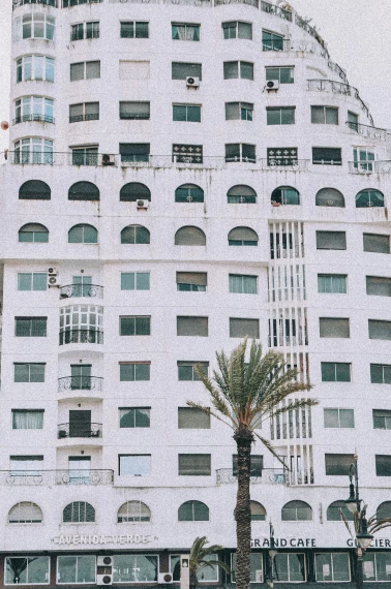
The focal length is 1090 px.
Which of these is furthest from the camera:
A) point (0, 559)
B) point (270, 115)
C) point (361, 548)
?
point (270, 115)

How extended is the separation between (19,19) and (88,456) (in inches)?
1162

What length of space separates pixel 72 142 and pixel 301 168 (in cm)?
1464

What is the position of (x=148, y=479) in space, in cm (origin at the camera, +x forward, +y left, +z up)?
(6160, 267, -1052)

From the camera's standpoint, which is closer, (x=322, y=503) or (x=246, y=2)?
(x=322, y=503)

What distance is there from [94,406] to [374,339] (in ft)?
56.9

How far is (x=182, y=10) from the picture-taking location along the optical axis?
7249 centimetres

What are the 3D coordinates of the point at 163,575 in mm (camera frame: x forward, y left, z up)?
(59953, 1746, -15525)

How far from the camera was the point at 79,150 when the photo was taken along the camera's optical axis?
229ft

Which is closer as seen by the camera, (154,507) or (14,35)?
(154,507)

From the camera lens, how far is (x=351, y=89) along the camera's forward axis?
244ft

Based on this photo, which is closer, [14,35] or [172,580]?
[172,580]

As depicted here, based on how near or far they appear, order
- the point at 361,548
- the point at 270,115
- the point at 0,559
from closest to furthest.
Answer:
the point at 361,548 < the point at 0,559 < the point at 270,115

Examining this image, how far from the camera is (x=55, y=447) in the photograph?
206 ft

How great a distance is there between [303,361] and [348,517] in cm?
954

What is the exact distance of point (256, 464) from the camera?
205 ft

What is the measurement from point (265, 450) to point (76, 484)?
36.7 ft

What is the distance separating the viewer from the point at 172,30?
7202cm

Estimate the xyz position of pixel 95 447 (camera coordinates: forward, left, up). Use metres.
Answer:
(63.23, 5.80, -8.92)

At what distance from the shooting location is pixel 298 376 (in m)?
64.0

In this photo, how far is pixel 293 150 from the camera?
7055 cm

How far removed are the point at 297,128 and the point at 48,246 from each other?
1808 cm

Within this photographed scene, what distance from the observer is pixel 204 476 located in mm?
62141
